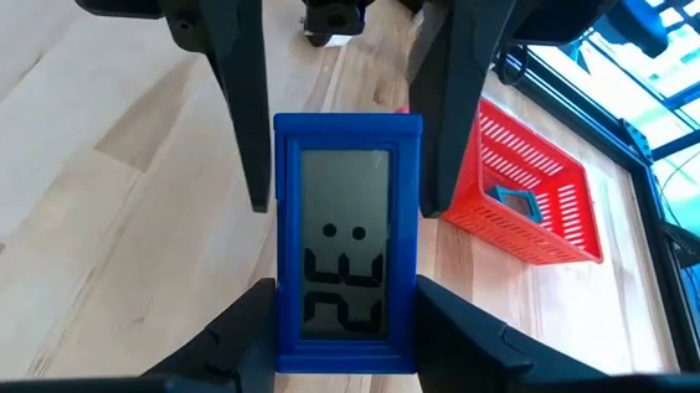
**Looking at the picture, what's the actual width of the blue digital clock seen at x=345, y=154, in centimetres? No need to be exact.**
3 centimetres

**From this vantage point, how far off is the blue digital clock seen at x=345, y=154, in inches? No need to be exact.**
4 inches

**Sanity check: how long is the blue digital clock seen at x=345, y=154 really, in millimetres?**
61 millimetres

